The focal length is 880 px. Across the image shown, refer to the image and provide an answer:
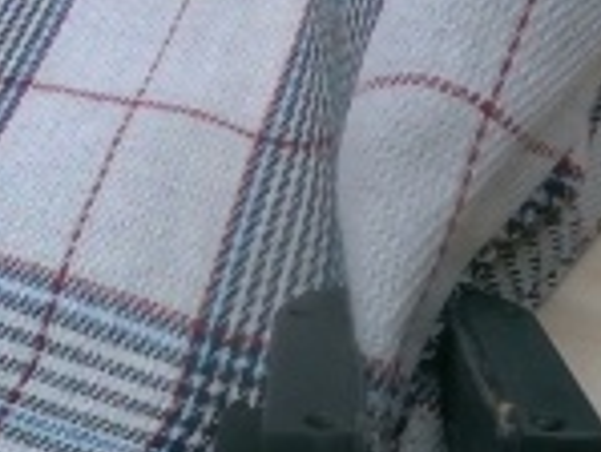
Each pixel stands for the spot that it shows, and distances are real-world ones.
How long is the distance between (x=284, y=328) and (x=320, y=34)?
0.163 ft

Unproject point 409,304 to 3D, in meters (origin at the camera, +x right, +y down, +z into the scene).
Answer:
(0.010, 0.007, 0.079)

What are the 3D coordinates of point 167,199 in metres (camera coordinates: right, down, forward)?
(-0.016, -0.003, 0.107)

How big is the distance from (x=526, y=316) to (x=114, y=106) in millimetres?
63

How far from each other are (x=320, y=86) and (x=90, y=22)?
40mm

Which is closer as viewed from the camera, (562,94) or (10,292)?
(562,94)

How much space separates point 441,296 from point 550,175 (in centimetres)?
1.6

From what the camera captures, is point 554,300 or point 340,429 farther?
point 554,300

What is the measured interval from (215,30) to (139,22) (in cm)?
1.2

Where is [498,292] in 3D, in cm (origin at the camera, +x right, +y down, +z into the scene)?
(2.1, 0.7, 9.3)

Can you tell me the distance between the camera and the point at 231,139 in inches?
4.38

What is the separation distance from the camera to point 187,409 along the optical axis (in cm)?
9.3

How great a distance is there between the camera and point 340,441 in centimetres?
6.6

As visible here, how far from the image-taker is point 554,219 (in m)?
0.09

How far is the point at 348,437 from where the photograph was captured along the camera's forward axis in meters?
0.07

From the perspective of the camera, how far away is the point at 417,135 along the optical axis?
7.8cm

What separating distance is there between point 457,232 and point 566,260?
41 millimetres

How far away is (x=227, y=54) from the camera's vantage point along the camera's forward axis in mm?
121

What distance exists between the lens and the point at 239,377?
0.309ft

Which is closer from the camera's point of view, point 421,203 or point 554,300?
point 421,203

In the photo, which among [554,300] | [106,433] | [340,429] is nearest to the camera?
[340,429]

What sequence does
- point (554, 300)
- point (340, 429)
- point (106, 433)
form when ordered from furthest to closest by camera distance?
1. point (554, 300)
2. point (106, 433)
3. point (340, 429)

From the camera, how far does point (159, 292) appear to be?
0.329 ft
